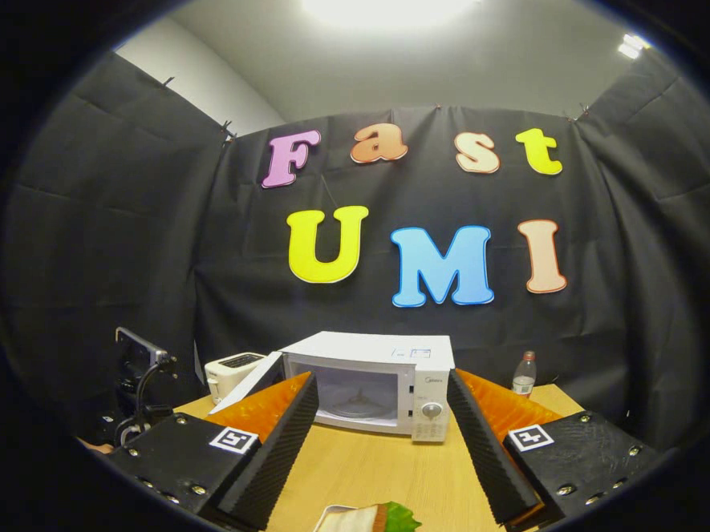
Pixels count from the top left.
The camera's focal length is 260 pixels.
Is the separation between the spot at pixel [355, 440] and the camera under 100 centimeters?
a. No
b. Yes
b. Yes
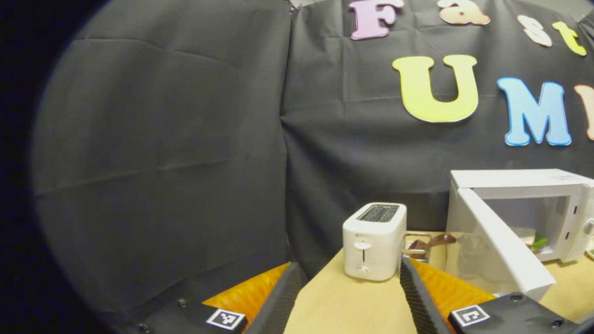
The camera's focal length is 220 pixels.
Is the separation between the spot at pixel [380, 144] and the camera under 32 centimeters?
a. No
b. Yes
a. No
